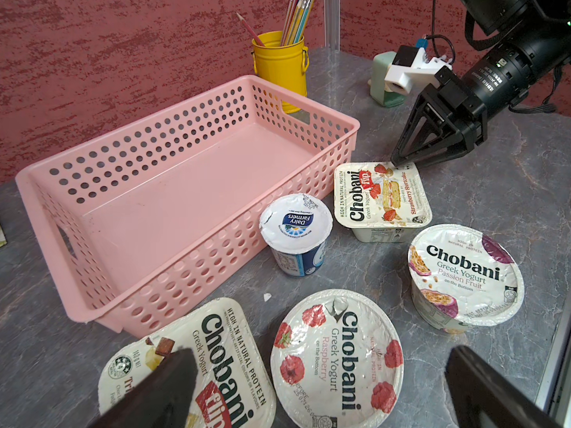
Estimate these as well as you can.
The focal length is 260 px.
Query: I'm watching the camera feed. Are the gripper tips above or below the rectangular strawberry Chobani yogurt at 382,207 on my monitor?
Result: below
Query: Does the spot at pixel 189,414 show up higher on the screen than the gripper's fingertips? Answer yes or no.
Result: no
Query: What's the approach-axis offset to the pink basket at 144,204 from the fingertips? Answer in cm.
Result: 27.7 cm
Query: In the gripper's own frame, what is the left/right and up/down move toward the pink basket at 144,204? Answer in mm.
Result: left 254 mm and down 74 mm
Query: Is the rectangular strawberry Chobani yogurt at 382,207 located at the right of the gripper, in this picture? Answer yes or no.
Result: yes
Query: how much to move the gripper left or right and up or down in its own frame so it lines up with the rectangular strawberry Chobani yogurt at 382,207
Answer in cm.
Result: right 7.2 cm and down 4.8 cm
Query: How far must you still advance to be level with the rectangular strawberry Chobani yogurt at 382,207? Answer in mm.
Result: 215 mm
